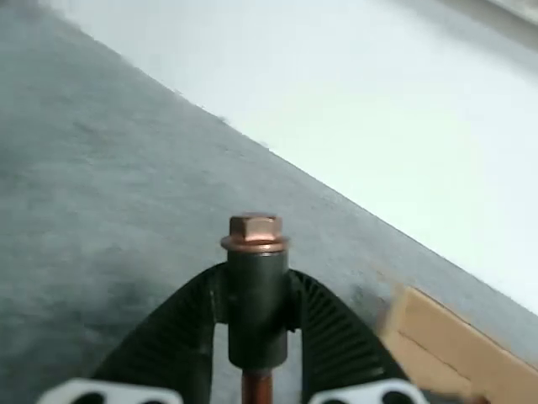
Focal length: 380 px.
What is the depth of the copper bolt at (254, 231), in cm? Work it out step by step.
Real size ≈ 1.2 cm
Edge pixels: (254, 214), (254, 252)
Apparent size = 252 − 214 = 38 px
Distance from the camera = focal length × real size / apparent size = 380 × 1.2 / 38 = 12.0 cm
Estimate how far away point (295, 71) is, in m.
0.424
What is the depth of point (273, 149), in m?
0.467
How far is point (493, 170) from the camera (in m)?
0.388
